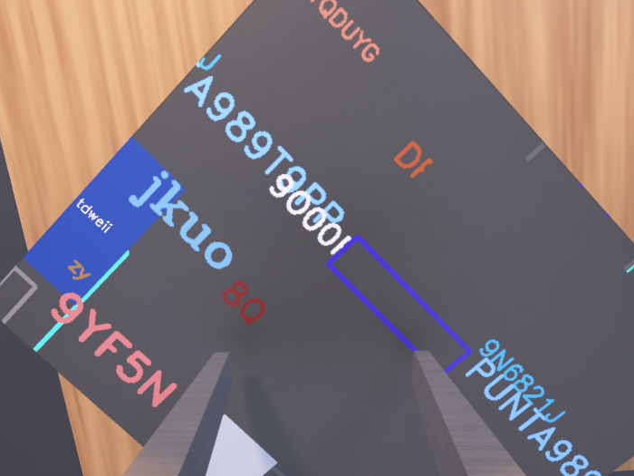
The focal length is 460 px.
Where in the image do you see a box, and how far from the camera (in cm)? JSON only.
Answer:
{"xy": [343, 259], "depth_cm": 16.9}

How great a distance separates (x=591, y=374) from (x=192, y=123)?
0.571ft

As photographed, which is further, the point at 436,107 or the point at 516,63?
the point at 516,63

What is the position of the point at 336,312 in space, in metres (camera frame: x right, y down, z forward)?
(0.007, 0.028, 0.173)

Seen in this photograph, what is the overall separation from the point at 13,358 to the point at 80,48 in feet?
0.468

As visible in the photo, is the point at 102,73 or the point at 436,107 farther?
the point at 102,73

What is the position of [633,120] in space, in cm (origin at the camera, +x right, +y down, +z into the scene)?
(12.4, -4.6, 17.9)

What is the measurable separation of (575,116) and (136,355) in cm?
19.6

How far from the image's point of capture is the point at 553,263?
166 mm

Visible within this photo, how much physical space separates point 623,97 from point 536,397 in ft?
0.396

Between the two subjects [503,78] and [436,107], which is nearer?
[436,107]

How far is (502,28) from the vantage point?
17.5 centimetres

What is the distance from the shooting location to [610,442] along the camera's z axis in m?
0.179

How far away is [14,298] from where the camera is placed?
17.7 centimetres

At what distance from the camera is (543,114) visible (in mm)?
180

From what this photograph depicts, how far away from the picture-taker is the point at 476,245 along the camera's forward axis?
166 mm

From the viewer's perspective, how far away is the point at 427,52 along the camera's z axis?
154 mm

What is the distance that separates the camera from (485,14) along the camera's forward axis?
0.174 meters
